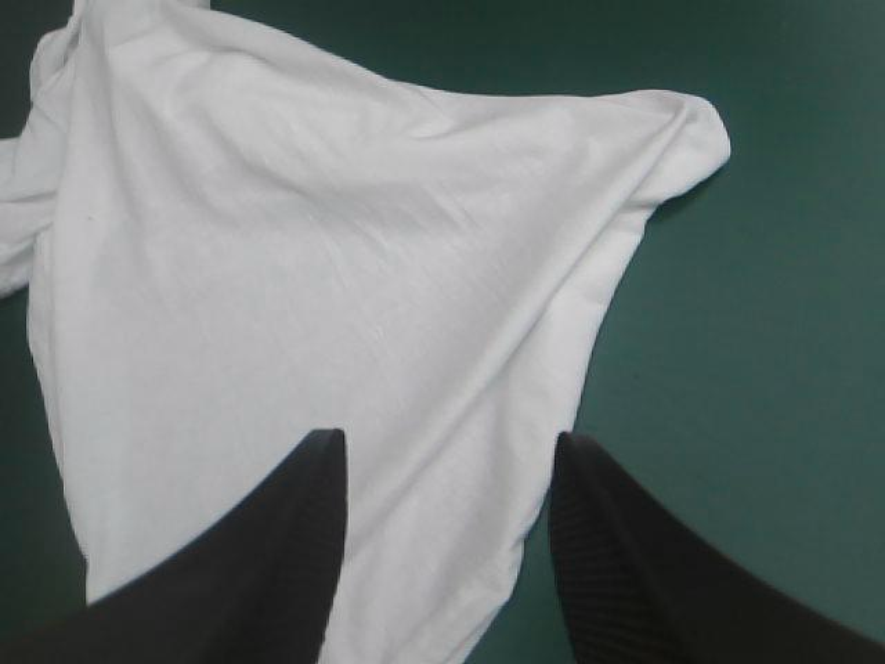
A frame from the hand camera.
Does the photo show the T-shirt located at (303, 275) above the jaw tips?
yes
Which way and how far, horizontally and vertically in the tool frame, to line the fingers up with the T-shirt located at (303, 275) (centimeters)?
8.6 cm to the left, 6.0 cm down
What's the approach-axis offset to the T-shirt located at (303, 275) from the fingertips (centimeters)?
approximately 29.0 cm
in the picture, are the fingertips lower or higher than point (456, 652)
higher
